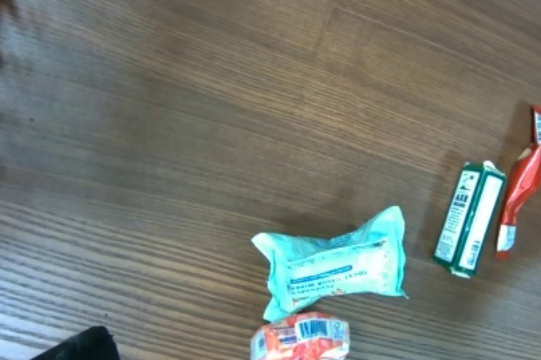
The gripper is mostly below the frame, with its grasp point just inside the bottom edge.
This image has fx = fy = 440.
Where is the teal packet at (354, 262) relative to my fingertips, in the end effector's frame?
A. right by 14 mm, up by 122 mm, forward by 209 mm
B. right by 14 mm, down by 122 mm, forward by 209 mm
B.
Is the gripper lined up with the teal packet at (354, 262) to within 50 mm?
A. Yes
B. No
B.
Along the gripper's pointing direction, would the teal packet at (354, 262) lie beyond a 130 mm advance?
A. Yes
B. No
A.
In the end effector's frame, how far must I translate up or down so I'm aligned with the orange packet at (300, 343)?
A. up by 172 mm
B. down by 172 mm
B.
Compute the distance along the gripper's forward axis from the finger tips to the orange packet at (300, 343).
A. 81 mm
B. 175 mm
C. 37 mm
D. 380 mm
B.
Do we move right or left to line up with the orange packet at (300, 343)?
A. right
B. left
B.
